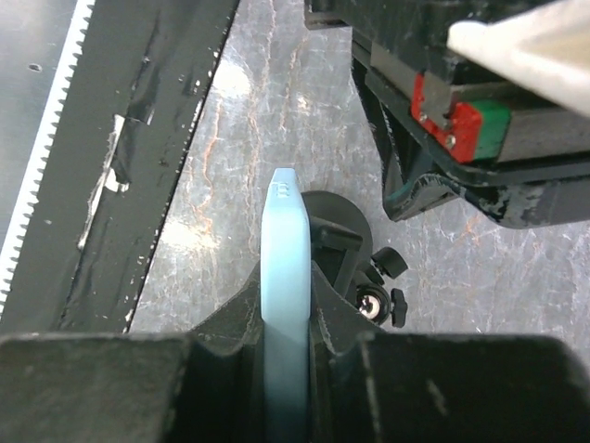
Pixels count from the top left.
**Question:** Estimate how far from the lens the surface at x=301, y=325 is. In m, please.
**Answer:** 0.087 meters

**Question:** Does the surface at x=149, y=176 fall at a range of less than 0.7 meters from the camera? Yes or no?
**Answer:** yes

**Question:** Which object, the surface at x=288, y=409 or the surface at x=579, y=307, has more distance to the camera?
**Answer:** the surface at x=579, y=307

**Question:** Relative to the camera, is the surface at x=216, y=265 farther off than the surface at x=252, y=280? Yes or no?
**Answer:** yes

